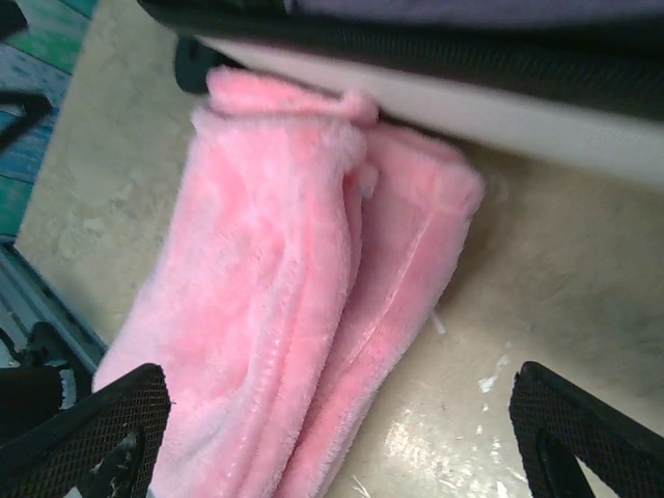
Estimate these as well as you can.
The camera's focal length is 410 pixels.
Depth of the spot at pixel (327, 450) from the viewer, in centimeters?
19.1 centimeters.
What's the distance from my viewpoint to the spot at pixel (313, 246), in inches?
7.0 inches.
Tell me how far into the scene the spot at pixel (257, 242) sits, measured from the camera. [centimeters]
21.6 centimeters.
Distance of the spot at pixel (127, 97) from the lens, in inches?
16.3 inches.
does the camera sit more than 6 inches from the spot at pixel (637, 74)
No.
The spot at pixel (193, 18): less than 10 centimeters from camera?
No.
